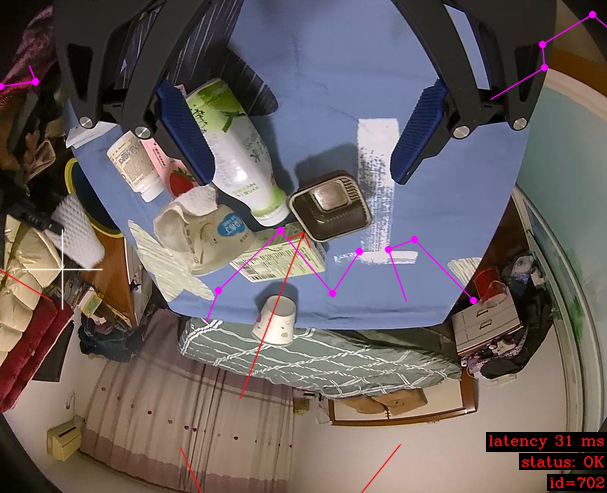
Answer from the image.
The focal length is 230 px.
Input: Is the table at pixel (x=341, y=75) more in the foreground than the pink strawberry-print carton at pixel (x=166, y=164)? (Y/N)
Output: Y
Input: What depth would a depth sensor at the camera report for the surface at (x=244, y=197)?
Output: 8.3 inches
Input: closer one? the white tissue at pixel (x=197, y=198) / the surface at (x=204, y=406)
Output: The white tissue at pixel (x=197, y=198)
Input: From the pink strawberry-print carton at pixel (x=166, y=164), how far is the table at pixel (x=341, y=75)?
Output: 7.3 inches
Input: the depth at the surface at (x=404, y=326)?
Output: 17.0 inches
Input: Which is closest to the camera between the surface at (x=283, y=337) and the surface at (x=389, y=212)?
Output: The surface at (x=389, y=212)
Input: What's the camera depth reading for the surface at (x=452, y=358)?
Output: 56.1 inches
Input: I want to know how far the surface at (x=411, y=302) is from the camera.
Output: 15.3 inches
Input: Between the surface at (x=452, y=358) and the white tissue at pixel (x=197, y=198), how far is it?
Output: 79.2 inches
